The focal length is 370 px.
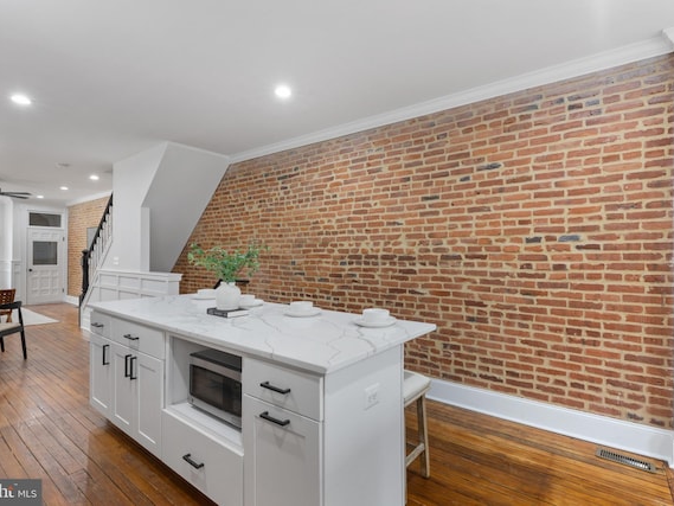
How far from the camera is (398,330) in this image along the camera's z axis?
1.86 meters

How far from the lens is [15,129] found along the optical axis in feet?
13.0

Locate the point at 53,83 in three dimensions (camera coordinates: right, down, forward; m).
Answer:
(-2.23, -1.33, 2.90)

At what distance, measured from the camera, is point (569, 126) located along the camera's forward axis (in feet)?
8.58

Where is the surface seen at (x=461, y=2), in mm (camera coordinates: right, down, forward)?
(677, -1359, 1992)

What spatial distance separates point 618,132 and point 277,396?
2.71 metres

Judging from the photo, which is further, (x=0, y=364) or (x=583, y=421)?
(x=0, y=364)

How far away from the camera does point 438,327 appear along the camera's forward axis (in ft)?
10.5

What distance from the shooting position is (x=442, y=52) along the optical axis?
2.48 m

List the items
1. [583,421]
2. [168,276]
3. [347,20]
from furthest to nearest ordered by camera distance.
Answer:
[168,276], [583,421], [347,20]

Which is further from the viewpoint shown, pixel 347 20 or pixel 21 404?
pixel 21 404

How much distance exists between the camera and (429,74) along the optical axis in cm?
277

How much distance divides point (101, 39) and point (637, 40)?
339 centimetres

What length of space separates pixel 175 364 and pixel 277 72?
2.15 m

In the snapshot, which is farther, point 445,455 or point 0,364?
point 0,364

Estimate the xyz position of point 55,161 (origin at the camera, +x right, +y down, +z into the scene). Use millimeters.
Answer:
(-4103, -1325, 5356)

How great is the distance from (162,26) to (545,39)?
2.36m

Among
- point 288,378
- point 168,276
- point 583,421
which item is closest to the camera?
point 288,378

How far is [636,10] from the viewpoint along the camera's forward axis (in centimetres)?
204

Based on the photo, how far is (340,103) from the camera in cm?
332

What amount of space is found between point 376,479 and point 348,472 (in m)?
0.23

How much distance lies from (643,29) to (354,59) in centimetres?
176

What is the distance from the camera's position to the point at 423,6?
202 cm
